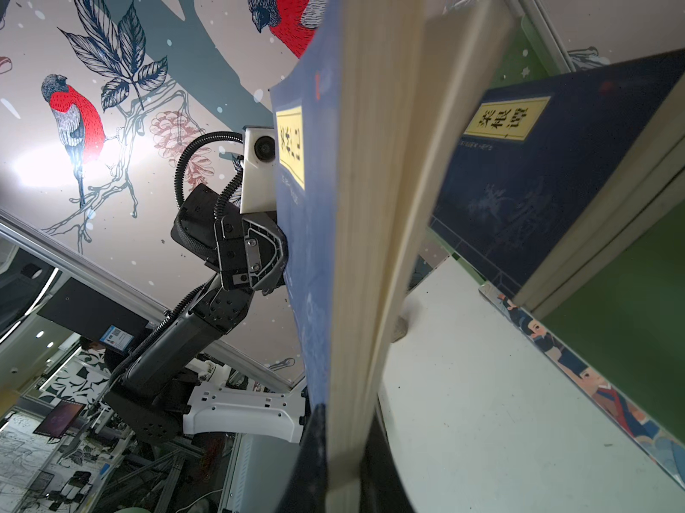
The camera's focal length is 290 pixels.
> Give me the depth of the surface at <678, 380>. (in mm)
117 mm
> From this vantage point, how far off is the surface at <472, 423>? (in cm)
44.3 cm
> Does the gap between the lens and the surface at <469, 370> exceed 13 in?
yes
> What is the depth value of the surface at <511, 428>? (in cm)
40.1 cm
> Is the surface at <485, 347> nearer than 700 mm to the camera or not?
yes
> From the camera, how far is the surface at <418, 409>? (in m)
0.529 m
